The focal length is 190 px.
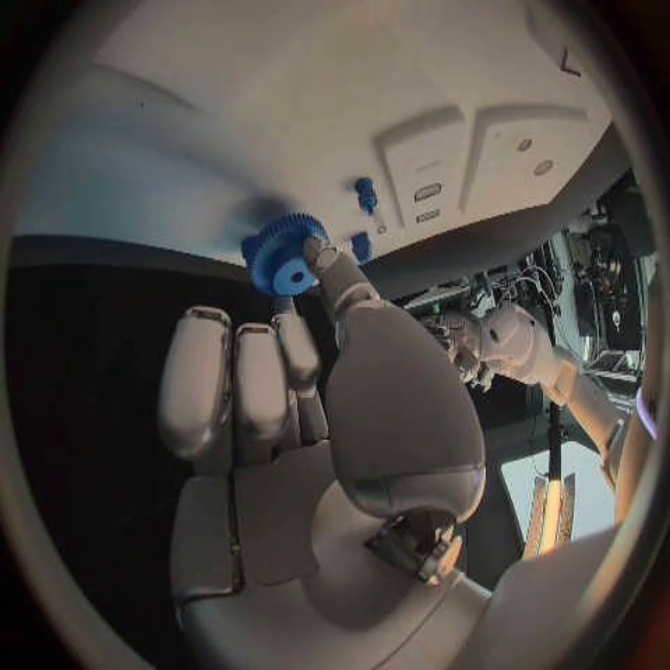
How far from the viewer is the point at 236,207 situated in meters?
0.11

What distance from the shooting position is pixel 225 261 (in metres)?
0.16

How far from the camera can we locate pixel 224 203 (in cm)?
9.9

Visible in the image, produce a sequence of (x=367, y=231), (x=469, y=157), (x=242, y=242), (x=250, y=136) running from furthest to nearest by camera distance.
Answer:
(x=367, y=231) > (x=242, y=242) > (x=469, y=157) > (x=250, y=136)

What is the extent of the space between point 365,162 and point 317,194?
3.8cm

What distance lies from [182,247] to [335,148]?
13.1cm

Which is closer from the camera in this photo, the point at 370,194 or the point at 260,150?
the point at 260,150

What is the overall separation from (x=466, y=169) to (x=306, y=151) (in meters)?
0.12

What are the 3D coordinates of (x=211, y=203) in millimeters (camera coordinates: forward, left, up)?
(95, 75, 67)

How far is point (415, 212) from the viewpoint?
147 millimetres

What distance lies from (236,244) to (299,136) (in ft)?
0.33

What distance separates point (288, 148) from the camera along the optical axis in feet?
0.26

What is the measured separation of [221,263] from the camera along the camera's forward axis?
0.16 meters

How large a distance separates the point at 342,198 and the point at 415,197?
59 millimetres

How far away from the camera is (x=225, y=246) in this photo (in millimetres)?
142

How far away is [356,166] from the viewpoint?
0.333 ft

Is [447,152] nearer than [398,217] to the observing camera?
Yes

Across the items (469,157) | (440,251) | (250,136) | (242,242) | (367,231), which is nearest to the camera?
(250,136)

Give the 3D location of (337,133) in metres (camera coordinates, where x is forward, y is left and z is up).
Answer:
(0.076, -0.004, 0.083)

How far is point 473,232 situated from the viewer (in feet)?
0.68

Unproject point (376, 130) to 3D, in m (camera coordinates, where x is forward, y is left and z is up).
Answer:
(0.077, -0.025, 0.087)

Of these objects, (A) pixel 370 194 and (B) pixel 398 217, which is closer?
(A) pixel 370 194
